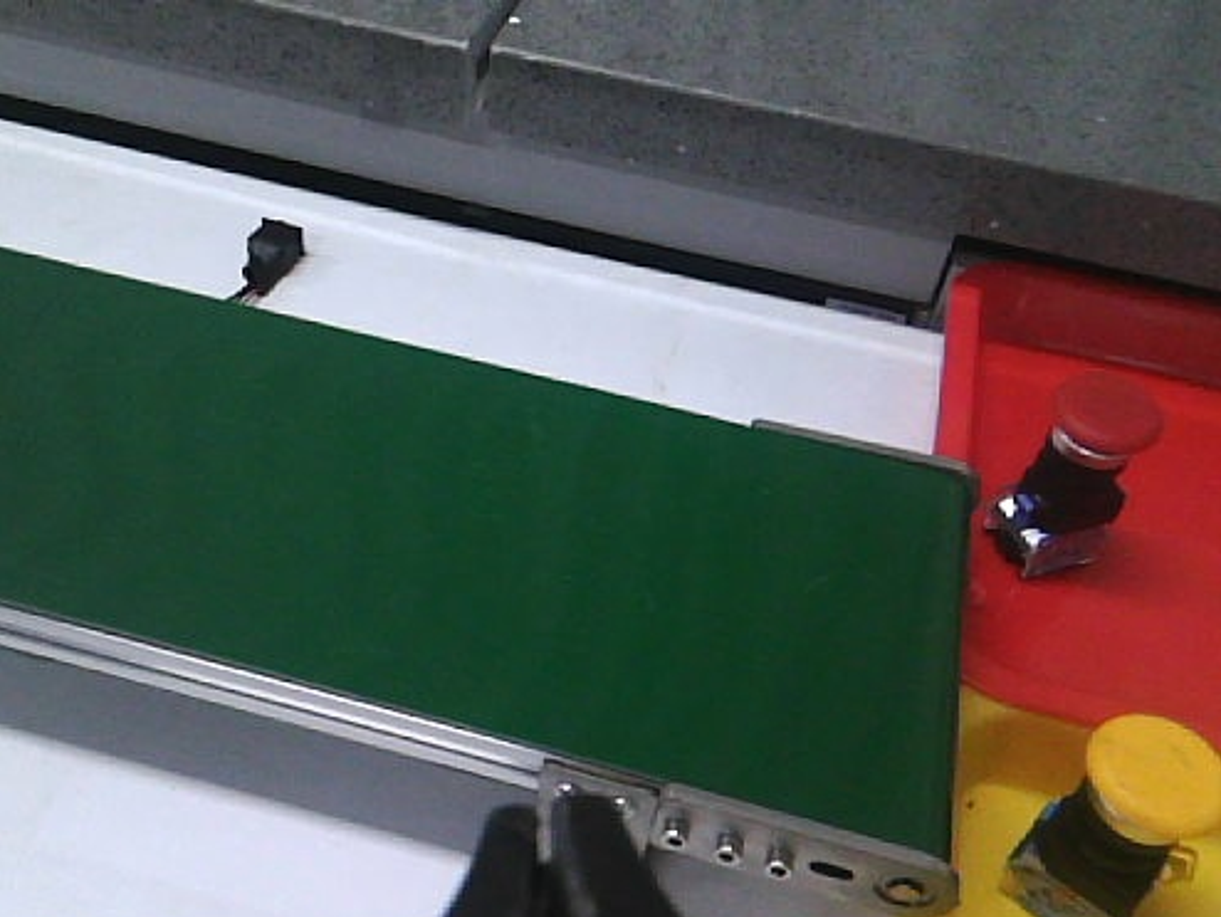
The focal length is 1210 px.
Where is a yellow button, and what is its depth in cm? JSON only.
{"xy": [1157, 777], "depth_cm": 33.4}
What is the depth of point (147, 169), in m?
0.619
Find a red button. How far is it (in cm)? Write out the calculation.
Pixel: (1108, 414)
Endpoints: (1072, 379), (1142, 449)
Size in the image = √((1142 - 1072)² + (449 - 379)²) = 99 px
Real size ≈ 3.5 cm
Depth = focal length × real size / size in the image = 1210 × 3.5 / 99 = 42.8 cm
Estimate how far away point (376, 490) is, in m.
0.392
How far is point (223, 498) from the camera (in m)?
0.385
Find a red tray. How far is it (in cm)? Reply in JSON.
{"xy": [1202, 624], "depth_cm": 47.1}
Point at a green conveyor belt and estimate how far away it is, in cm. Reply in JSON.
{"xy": [587, 574], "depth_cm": 37.6}
